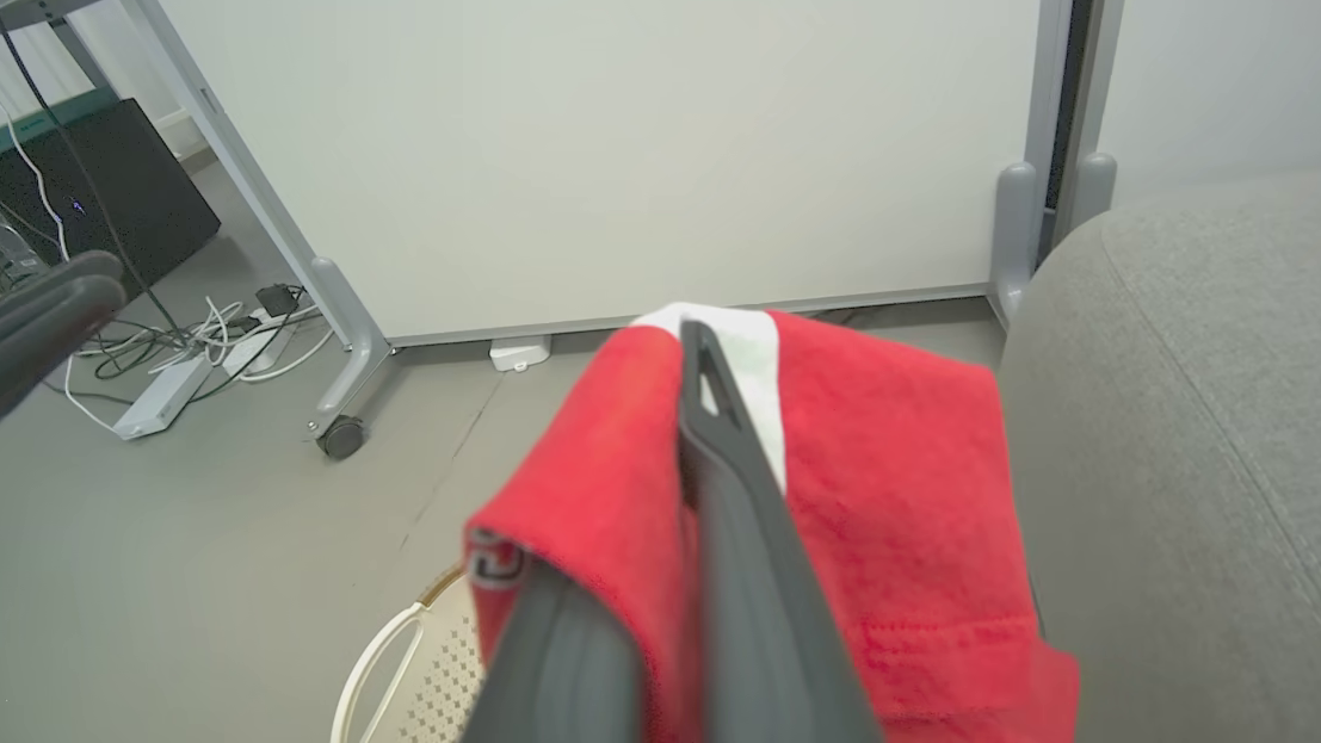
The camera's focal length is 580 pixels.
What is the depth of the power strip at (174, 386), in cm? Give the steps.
Actual size ≈ 21.6 cm
Opposite edges: (128, 440), (203, 353)
Size in the image = √((203 - 128)² + (440 - 353)²) = 115 px
Depth = focal length · actual size / size in the image = 580 · 21.6 / 115 = 108.9 cm
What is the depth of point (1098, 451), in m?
0.306
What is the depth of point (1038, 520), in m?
0.379
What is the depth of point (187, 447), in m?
0.972
